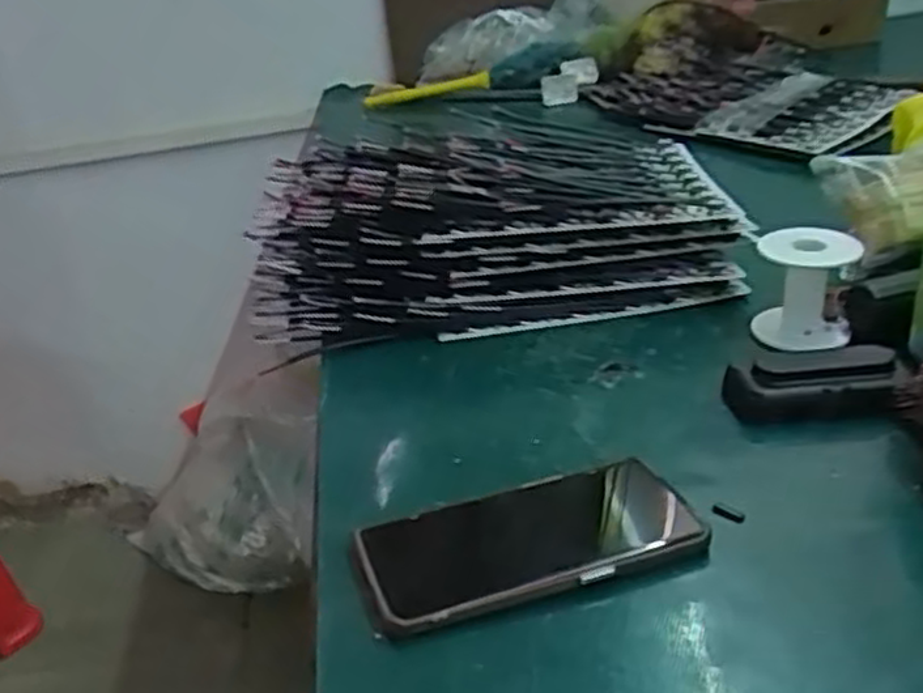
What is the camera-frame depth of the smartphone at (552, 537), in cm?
44.5
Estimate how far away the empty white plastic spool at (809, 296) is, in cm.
61.4
